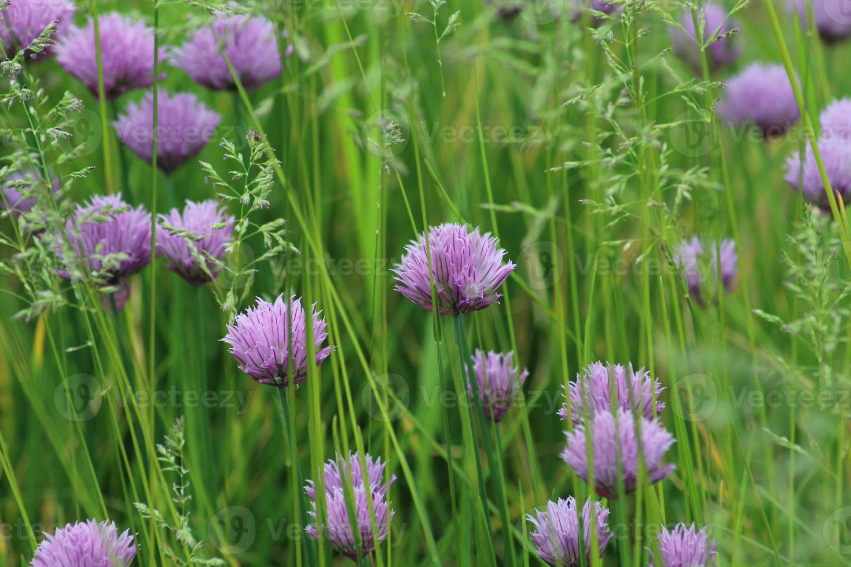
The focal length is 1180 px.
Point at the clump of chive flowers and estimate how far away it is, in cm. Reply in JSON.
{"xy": [454, 269], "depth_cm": 33.6}
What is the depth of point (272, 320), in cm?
33.8
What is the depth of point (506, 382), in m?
0.38
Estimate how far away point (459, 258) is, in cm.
33.5
